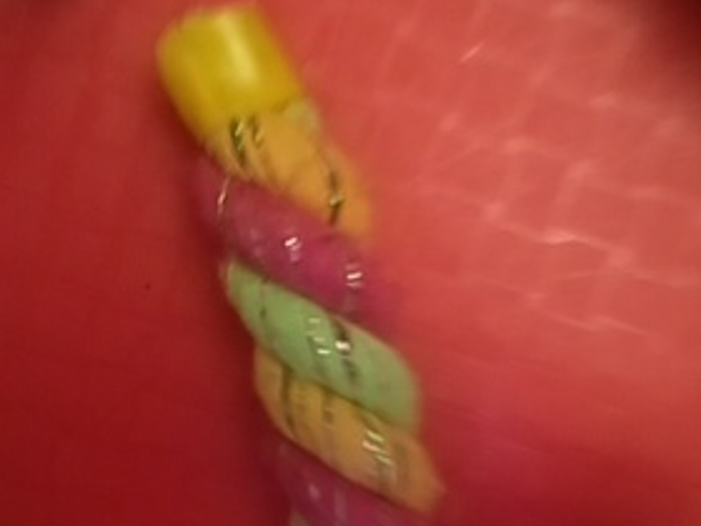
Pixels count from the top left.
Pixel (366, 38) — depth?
around 10.3 cm
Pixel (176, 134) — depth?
around 10.3 cm
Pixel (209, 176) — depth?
around 9.4 cm
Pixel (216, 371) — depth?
around 10.3 cm
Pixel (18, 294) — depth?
around 10.3 cm
